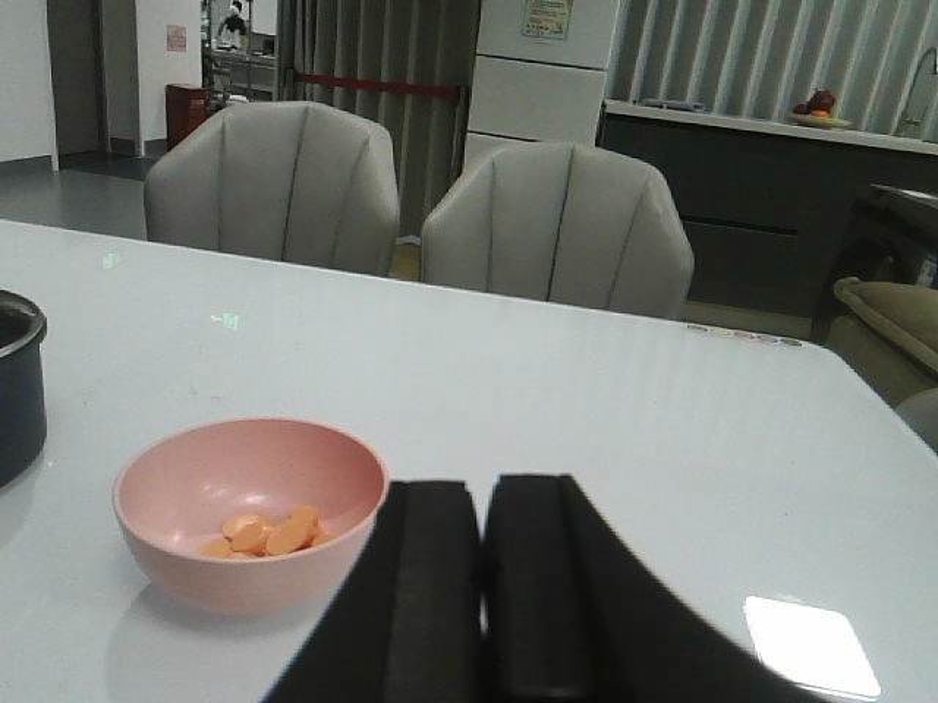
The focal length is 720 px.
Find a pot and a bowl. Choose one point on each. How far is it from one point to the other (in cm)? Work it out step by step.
Pot: pixel (24, 366), depth ~ 42.0 cm
Bowl: pixel (216, 472), depth ~ 41.4 cm
Offset across the image ~ 12.7 cm
Depth offset = 42.0 - 41.4 = 0.6 cm
Straight-line distance = sqrt(offset across the image**2 + depth offset**2) = sqrt(12.7**2 + 0.6**2) = 12.7 cm
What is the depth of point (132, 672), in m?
0.32
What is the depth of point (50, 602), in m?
0.35
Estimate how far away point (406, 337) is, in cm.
74.3
